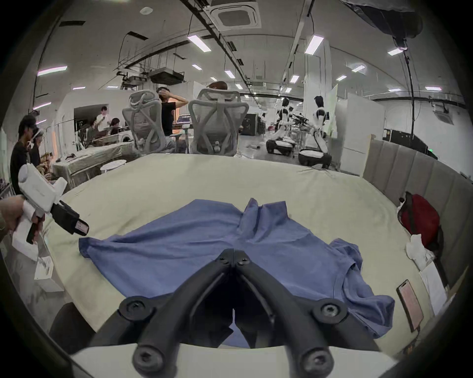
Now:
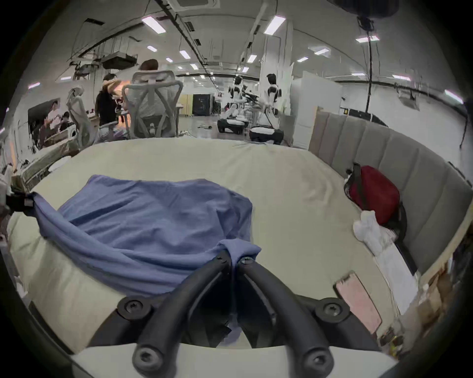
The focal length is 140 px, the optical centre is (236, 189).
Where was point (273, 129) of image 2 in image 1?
[322, 153]
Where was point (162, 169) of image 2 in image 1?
[249, 190]
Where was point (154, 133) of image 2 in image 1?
[218, 150]
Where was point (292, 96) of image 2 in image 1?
[338, 118]
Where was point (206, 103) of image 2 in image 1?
[251, 122]
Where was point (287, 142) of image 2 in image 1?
[334, 165]
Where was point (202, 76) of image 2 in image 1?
[246, 96]
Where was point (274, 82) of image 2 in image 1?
[321, 104]
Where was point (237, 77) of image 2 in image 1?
[284, 98]
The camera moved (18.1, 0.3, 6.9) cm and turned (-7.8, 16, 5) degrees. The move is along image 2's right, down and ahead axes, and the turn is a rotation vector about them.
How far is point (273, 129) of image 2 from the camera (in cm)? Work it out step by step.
Match in image 1: (322, 153)
Lens distortion: too large to triangulate
Depth ≈ 268.3 cm
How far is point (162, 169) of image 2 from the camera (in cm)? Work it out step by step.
Match in image 1: (249, 190)
Lens distortion: too large to triangulate
Depth ≈ 50.1 cm
